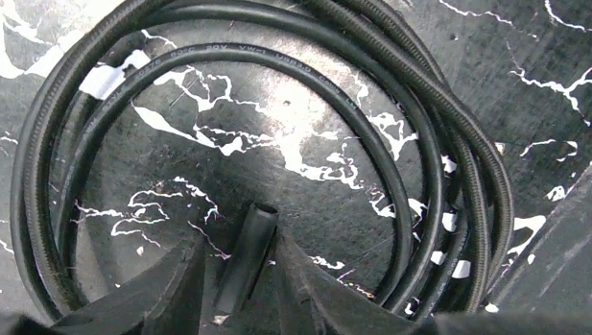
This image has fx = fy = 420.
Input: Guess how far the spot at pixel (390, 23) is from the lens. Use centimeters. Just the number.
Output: 12.6
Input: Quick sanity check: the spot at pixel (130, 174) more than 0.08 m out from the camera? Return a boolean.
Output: True
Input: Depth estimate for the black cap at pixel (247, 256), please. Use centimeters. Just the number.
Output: 14.8
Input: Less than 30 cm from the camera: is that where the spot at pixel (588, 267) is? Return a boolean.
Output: True
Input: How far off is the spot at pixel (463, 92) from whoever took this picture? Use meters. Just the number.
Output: 0.155
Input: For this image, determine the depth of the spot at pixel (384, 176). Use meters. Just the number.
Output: 0.153
